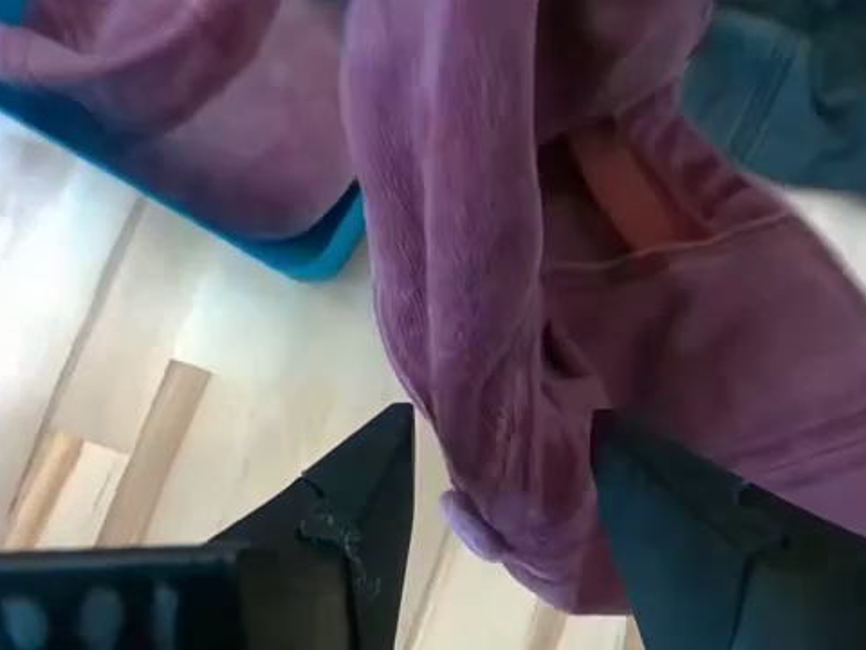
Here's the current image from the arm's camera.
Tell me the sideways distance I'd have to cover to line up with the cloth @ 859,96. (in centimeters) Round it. Something like 22 centimeters to the right.
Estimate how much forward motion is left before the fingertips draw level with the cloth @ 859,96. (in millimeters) It's 261 millimeters.
